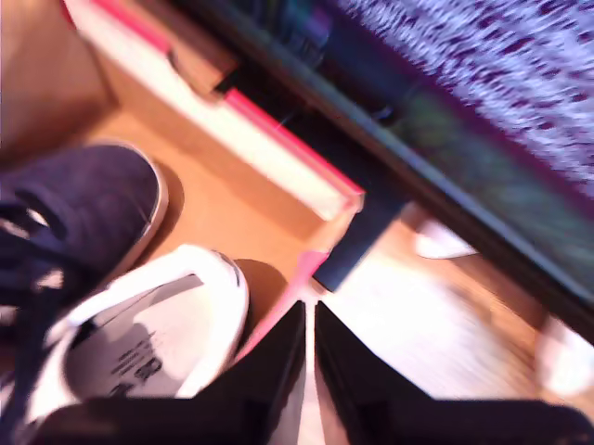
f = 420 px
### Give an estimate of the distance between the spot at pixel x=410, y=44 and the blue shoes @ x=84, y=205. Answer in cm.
19.0

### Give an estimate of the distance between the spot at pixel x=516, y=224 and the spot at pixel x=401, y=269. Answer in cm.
13.7

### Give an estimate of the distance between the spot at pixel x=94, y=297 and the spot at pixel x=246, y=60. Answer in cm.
14.0

